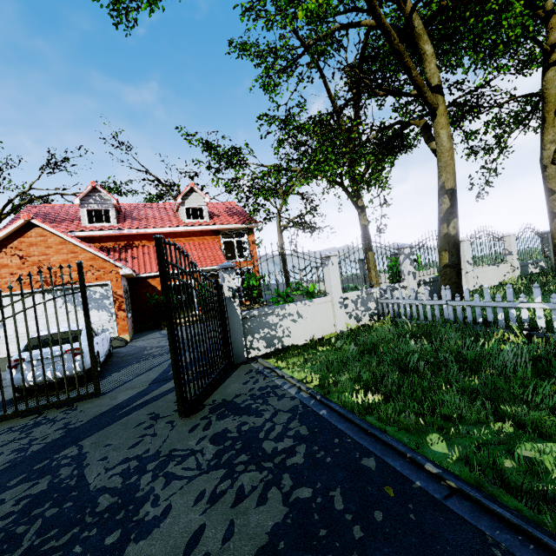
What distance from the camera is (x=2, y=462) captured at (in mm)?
3912

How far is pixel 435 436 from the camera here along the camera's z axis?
9.90ft

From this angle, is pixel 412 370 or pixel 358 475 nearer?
pixel 358 475

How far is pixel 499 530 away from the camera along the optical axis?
207 centimetres

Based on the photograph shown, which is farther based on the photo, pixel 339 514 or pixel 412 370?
pixel 412 370

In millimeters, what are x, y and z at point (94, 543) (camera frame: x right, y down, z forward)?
(-1584, 2288, 2396)

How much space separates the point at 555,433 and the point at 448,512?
5.52 ft

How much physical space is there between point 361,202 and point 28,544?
61.8 ft

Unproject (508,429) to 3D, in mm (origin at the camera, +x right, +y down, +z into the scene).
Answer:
(2500, 1643, 3014)

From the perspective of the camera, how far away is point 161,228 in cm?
1870

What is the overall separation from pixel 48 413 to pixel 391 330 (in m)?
7.89

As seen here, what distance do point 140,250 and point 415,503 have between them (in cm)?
1922

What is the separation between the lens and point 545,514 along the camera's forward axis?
2.11 meters

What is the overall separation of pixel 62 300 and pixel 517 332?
15499 mm

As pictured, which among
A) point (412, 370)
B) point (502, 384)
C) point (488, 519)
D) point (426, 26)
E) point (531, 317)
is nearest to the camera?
point (488, 519)

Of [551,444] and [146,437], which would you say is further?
[146,437]

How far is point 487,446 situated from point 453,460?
0.45 metres

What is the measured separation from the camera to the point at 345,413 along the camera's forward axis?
3902 millimetres

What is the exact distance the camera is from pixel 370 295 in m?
9.27

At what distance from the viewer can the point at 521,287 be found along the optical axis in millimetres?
9695

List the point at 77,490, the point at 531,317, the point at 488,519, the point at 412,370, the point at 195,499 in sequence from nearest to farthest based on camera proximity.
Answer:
the point at 488,519, the point at 195,499, the point at 77,490, the point at 412,370, the point at 531,317

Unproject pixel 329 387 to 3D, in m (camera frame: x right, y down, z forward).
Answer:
(0.93, 1.97, 5.01)

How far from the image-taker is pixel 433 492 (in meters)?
2.48
